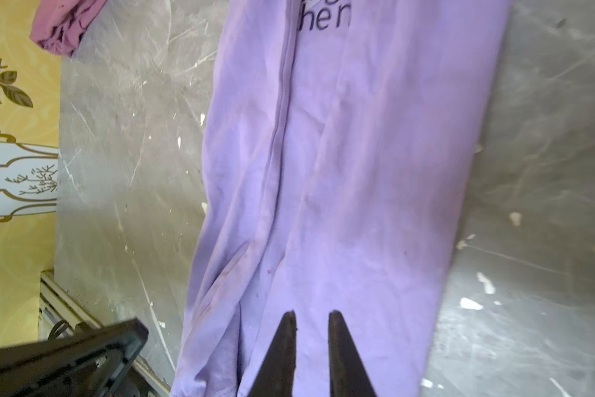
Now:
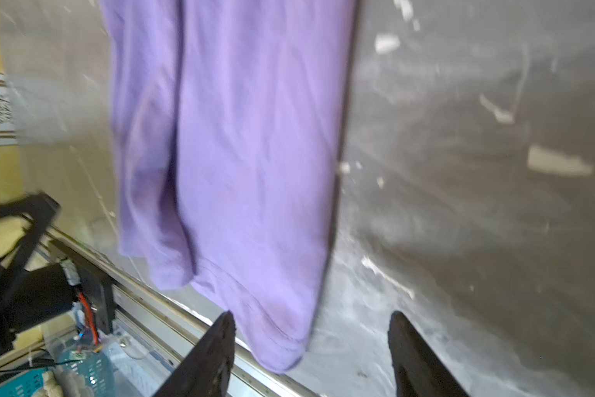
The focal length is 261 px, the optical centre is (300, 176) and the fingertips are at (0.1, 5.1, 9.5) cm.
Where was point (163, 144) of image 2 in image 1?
[234, 306]
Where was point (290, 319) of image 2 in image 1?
out of view
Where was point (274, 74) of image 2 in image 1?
[371, 294]
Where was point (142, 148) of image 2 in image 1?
[216, 310]
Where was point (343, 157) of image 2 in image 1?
[426, 375]
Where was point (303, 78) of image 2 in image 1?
[398, 308]
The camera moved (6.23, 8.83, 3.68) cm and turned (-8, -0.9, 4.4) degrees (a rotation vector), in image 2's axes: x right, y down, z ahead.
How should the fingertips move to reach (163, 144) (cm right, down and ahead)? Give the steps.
Match in image 1: (234, 306)
Lens distortion: small, but non-square pixels can throw off triangulation
Estimated depth ≈ 18.4 cm
Right of the camera ≈ -9.7 cm
Down from the camera ≈ -2.1 cm
From the fingertips = (right, down, depth) - fingertips = (-9.7, -2.1, 18.4) - (0.1, 5.1, 9.5) = (-9.8, -7.2, 8.9) cm
Between the fingers? no
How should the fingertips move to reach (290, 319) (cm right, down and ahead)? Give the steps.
Match in image 1: out of view, so can't triangulate
Estimated depth ≈ 15.4 cm
Right of the camera ≈ -0.6 cm
Down from the camera ≈ 7.8 cm
From the fingertips = (right, down, depth) - fingertips = (-0.6, 7.8, 15.4) - (0.1, 5.1, 9.5) = (-0.7, 2.7, 5.9) cm
Between the fingers? no
